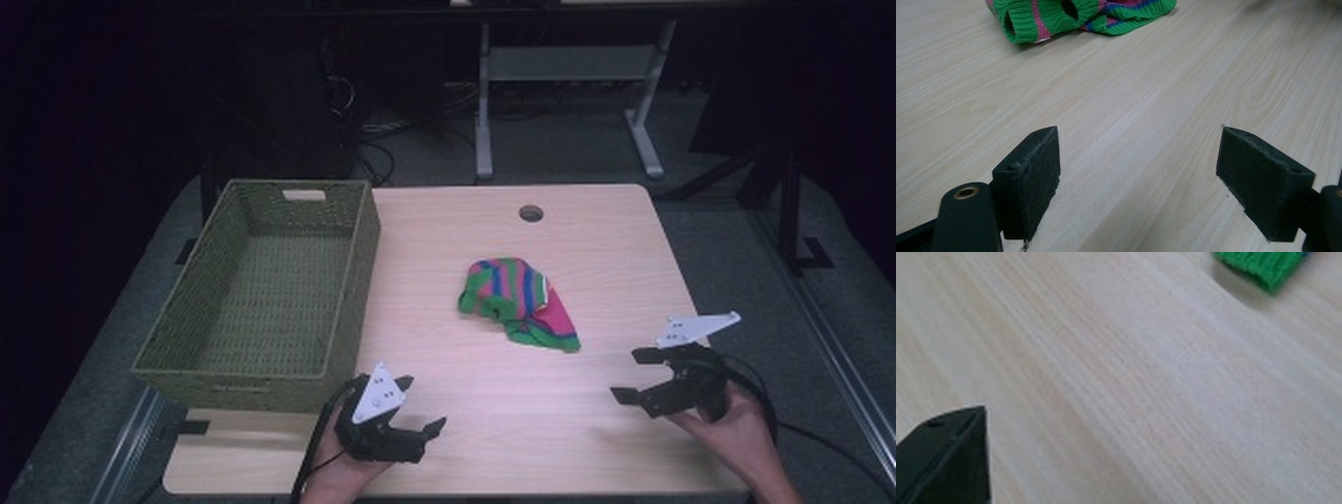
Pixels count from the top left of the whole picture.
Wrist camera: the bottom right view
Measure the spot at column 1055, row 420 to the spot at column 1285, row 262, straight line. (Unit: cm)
9.1

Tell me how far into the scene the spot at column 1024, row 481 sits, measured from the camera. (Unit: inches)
6.1

